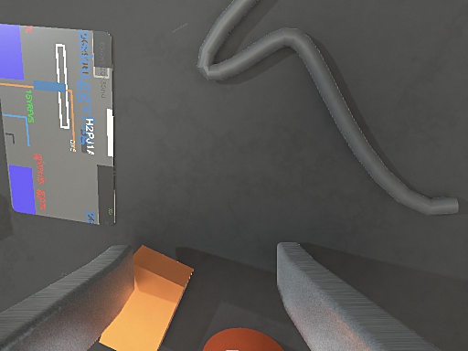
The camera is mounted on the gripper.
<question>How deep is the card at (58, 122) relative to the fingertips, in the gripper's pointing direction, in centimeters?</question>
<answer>1.5cm</answer>
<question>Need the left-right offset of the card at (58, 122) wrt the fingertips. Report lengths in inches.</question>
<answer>left by 2.6in</answer>
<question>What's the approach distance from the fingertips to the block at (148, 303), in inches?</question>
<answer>0.3in</answer>
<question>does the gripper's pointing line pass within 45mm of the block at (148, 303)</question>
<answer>yep</answer>
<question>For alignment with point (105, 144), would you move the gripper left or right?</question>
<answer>left</answer>
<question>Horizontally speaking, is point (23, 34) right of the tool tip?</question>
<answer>nope</answer>
